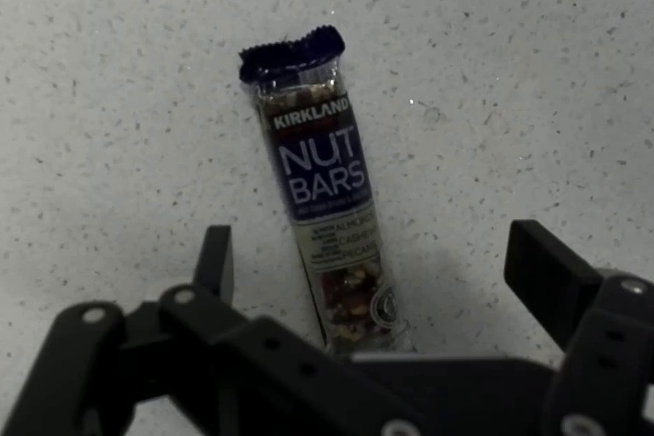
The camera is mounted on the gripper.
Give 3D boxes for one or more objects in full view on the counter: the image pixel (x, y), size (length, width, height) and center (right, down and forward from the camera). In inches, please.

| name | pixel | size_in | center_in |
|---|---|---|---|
| Kirkland nut bar | [303, 103] | [5.3, 1.5, 0.8] | [0.0, -0.3, 8.5] |

